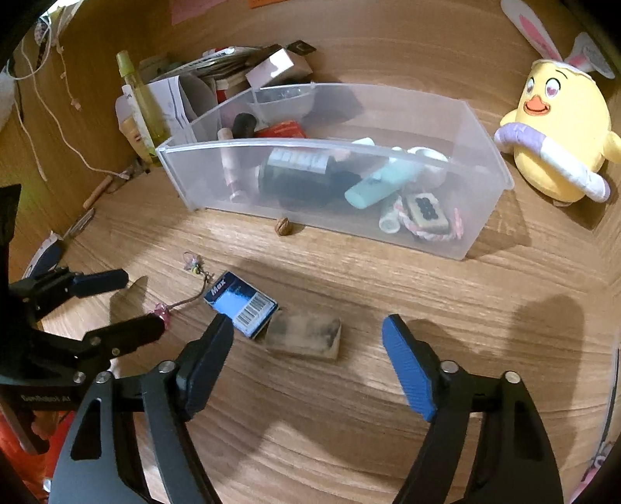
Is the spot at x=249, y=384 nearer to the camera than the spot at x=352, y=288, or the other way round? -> The spot at x=249, y=384
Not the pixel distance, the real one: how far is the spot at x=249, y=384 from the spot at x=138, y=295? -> Roughly 129 mm
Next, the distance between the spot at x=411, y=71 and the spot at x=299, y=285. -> Roughly 333 mm
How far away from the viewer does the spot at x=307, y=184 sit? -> Roughly 149 mm
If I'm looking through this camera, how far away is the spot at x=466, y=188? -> Roughly 102 mm
